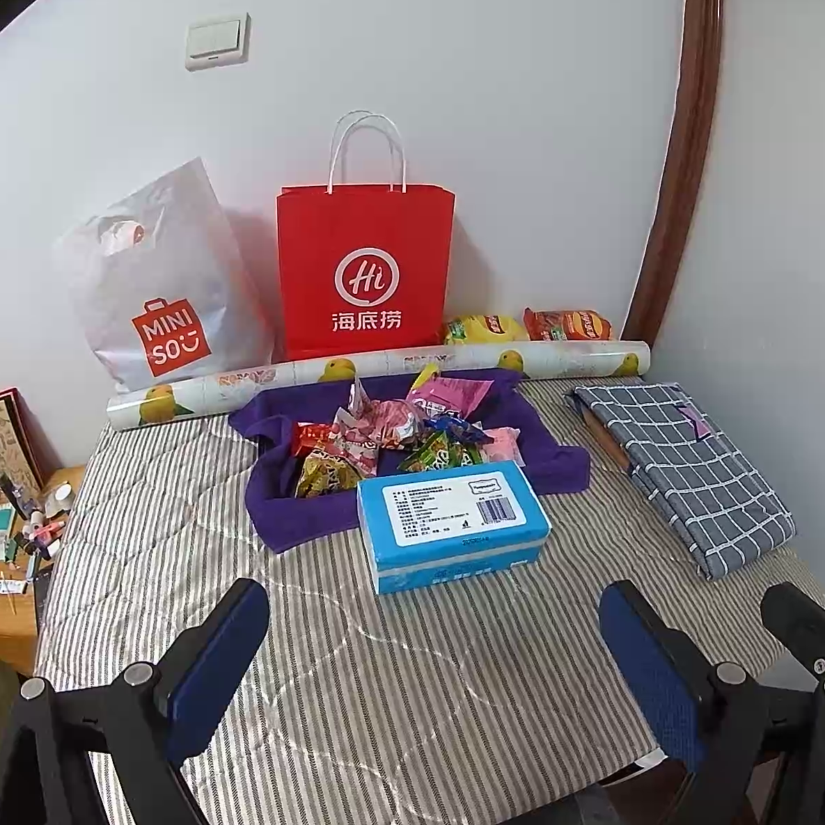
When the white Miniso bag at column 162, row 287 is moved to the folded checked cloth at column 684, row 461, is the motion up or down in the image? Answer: Down.
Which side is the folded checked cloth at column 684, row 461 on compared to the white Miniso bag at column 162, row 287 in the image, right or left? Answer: Right.
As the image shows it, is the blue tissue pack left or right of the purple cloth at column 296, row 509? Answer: Right.
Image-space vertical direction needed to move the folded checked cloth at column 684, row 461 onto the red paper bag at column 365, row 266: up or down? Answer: Up.
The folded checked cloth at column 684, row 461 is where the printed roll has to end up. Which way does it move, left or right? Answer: Right.
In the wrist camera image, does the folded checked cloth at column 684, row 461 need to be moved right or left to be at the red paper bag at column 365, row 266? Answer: Left.
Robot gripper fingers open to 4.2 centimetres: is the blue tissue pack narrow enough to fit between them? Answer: No.
